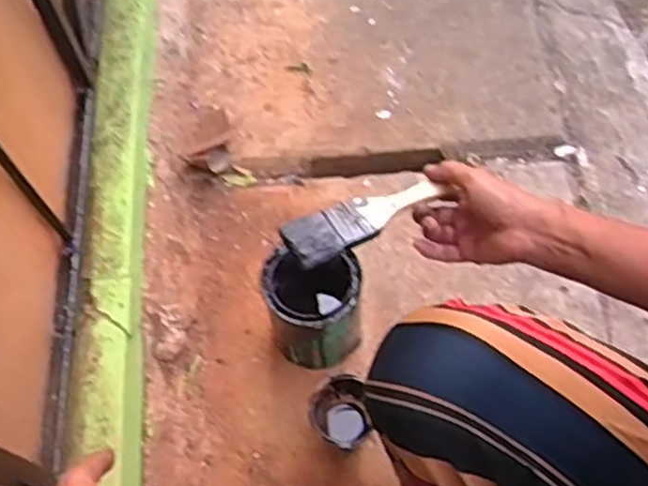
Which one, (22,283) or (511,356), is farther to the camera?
(22,283)

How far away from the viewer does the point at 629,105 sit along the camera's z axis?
3.095 ft

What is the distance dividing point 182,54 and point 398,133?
0.310 metres

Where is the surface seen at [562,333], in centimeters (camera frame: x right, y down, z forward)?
(15.3, 5.9, 44.3)

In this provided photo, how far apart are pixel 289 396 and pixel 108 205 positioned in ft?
0.961

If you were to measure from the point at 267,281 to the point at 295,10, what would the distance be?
0.471 meters

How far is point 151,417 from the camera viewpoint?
72.2 cm

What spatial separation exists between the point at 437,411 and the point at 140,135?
1.848 ft

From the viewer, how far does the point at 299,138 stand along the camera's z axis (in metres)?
0.892

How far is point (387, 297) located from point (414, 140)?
0.735 feet

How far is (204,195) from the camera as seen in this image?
0.856 m

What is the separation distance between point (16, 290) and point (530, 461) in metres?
0.424

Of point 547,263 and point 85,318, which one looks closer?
point 547,263

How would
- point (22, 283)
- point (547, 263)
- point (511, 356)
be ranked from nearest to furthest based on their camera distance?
point (511, 356) → point (547, 263) → point (22, 283)

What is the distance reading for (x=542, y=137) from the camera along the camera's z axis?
0.882 m

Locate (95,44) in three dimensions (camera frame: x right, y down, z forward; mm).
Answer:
(-254, -218, 786)

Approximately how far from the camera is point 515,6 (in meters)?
0.983

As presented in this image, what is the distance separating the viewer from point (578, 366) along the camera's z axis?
1.401 feet

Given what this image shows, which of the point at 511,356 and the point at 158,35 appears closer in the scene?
the point at 511,356

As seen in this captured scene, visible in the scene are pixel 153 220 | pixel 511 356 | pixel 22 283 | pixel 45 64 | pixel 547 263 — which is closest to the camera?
pixel 511 356

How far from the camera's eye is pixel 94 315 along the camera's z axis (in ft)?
2.324

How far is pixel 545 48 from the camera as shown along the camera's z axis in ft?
3.125

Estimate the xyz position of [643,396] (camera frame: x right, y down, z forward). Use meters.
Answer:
(0.202, 0.098, 0.434)
